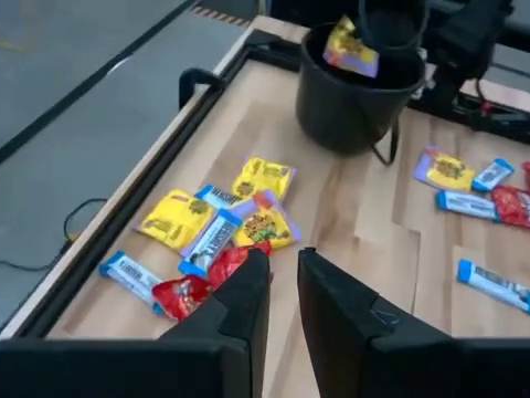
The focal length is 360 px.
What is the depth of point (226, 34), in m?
2.358
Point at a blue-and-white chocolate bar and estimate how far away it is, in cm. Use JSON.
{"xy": [499, 169], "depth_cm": 56.6}
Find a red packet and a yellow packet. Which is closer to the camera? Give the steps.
Red packet: pixel (183, 293), depth ≈ 37.1 cm
Yellow packet: pixel (178, 219), depth ≈ 44.8 cm
Comparison: 37.1 < 44.8
Closer: red packet
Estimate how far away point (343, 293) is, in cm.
7.6
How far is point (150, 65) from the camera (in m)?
2.066
